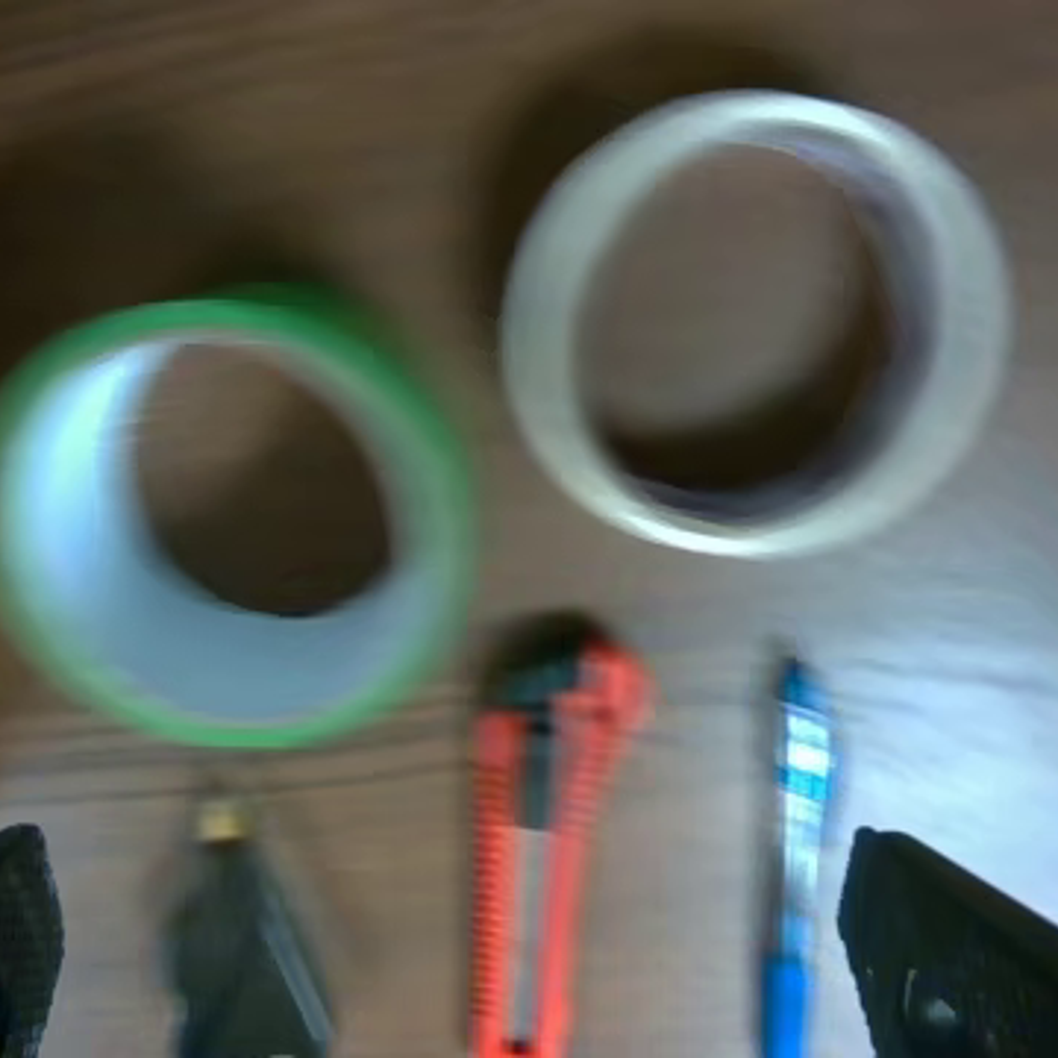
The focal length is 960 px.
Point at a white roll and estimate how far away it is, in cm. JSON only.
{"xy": [894, 454], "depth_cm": 19.8}
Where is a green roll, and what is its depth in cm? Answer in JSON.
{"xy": [216, 674], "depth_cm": 20.9}
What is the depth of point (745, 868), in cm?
25.9
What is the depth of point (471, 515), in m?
0.229
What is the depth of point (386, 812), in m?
0.258
